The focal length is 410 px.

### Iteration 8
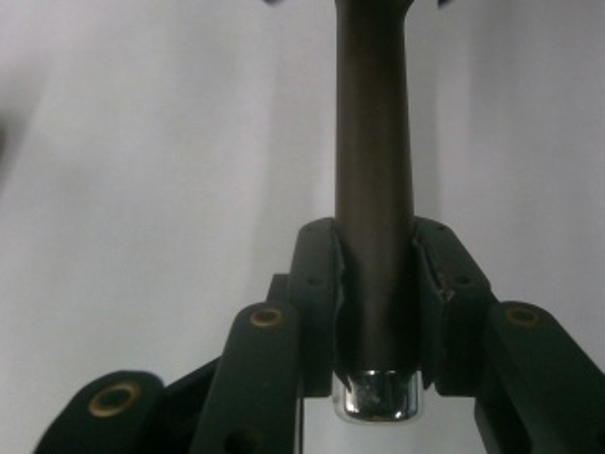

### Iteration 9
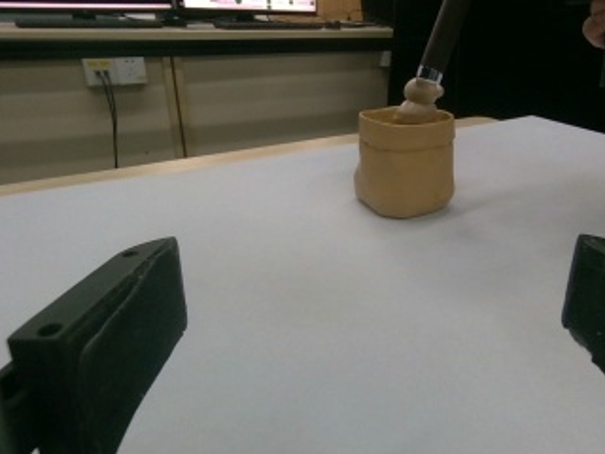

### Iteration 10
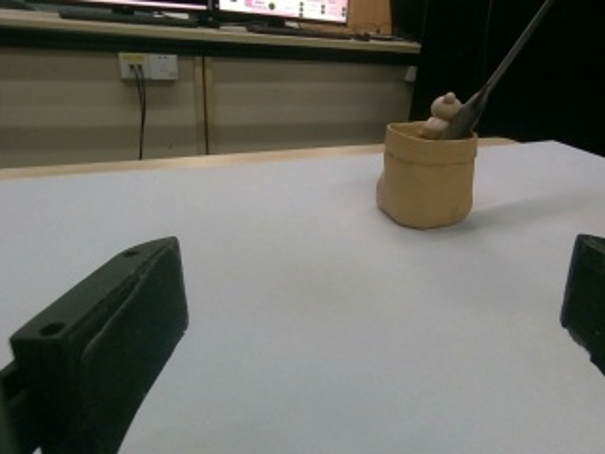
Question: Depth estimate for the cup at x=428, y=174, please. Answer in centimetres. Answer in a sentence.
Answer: From the viewpoint of this photo, the cup at x=428, y=174 is 31.9 cm away.

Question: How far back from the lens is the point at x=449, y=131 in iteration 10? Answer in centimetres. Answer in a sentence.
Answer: The point at x=449, y=131 in iteration 10 has a depth from the camera of 34.7 cm.

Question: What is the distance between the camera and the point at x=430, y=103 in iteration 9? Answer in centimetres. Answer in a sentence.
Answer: The z-distance from the camera to the point at x=430, y=103 in iteration 9 is 33.6 cm.

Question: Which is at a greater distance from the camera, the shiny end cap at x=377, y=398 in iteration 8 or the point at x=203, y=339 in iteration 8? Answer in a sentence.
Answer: For the shiny end cap at x=377, y=398 in iteration 8 versus the point at x=203, y=339 in iteration 8, the deeper object is the point at x=203, y=339 in iteration 8.

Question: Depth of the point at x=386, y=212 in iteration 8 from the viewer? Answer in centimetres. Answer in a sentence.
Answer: From where the picture was taken, the point at x=386, y=212 in iteration 8 is about 8.6 cm away.

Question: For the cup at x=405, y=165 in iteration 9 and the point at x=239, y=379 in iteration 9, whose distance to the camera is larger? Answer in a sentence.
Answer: Measured from the camera, the farther of the cup at x=405, y=165 in iteration 9 and the point at x=239, y=379 in iteration 9 is the cup at x=405, y=165 in iteration 9.

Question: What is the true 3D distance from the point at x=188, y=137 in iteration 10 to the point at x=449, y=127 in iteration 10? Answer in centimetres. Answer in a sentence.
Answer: Going straight from the point at x=188, y=137 in iteration 10 to the point at x=449, y=127 in iteration 10 covers 130.0 cm.

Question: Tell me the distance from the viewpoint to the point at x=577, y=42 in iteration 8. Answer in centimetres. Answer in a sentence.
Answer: The z-distance from the camera to the point at x=577, y=42 in iteration 8 is 16.1 cm.

